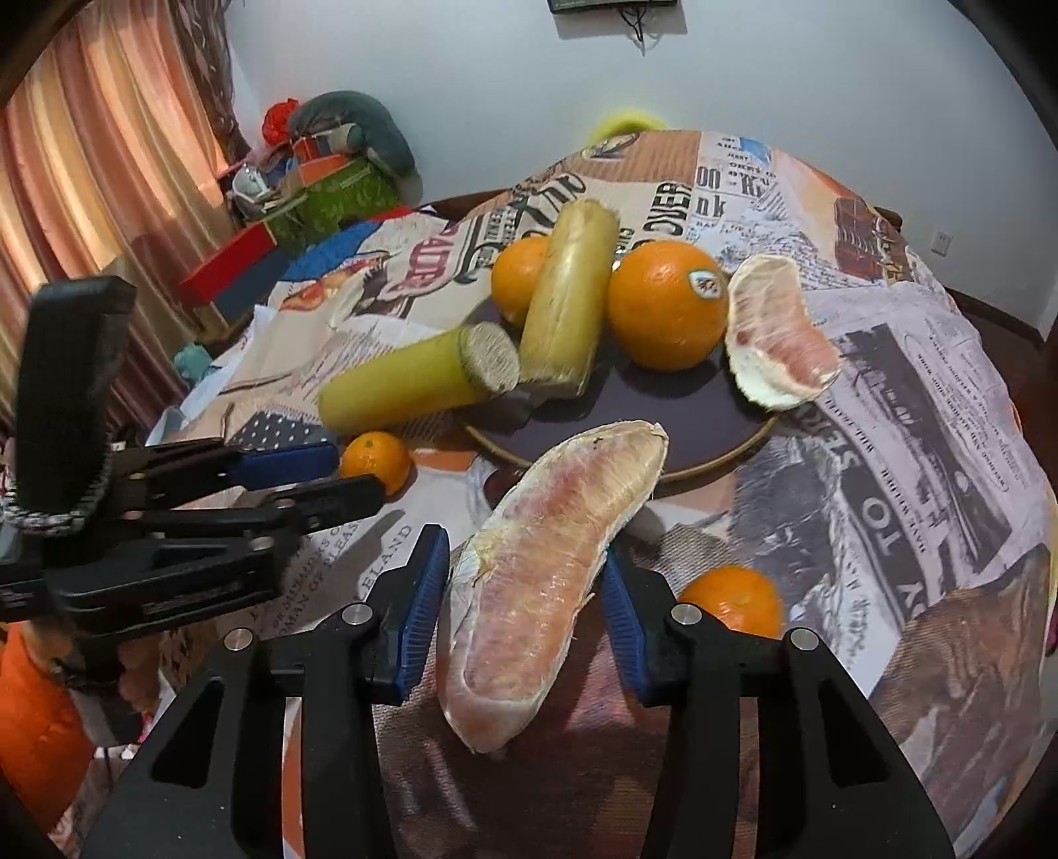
> If a person carried the pomelo segment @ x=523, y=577 to the dark round plate @ x=711, y=425, would they be moving it farther from the camera or closer to the camera?
Farther
> On the screen, to get to the pomelo segment, which vertical direction does the dark round plate @ x=711, y=425 need to take?
Down
> Going by the photo, to move the dark round plate @ x=711, y=425 to where the pomelo segment is, would you go right or left?
Left
> Is the width of the pomelo segment greater than 71 mm? Write 1 for yes and 0 for no.
0
